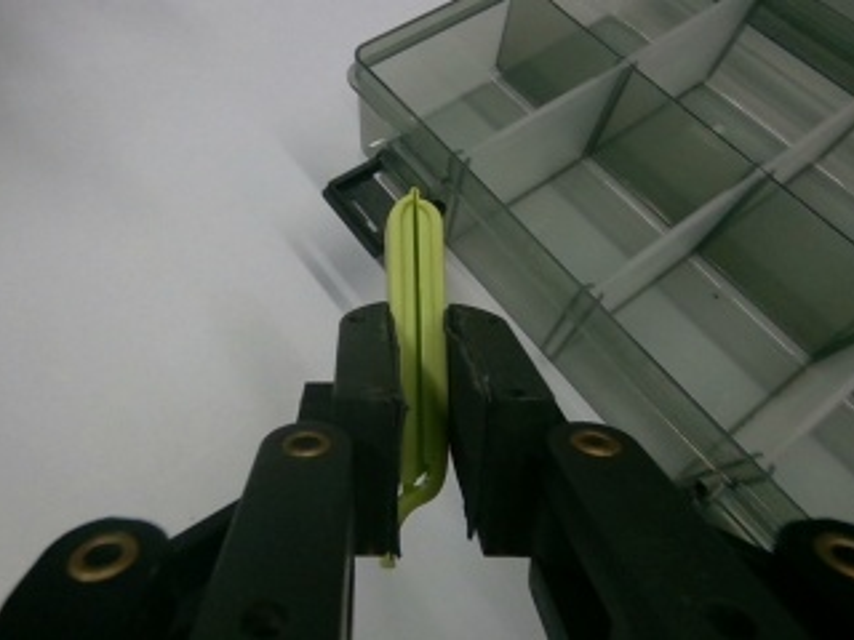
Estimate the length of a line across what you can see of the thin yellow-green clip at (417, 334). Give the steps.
True span ≈ 4.8 cm
Opposite edges: (413, 187), (423, 505)
Span in the image = √((423 − 413)² + (505 − 187)²) = 318 px
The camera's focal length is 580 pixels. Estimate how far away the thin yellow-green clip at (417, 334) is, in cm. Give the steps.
Depth = focal length × true span / span in the image = 580 × 4.8 / 318 = 8.8 cm
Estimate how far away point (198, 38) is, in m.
0.228
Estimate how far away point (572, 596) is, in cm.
6.5
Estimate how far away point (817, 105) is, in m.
0.197
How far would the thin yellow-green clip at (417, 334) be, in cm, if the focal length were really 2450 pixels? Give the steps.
Depth = focal length × true span / span in the image = 2450 × 4.8 / 318 = 37.0 cm
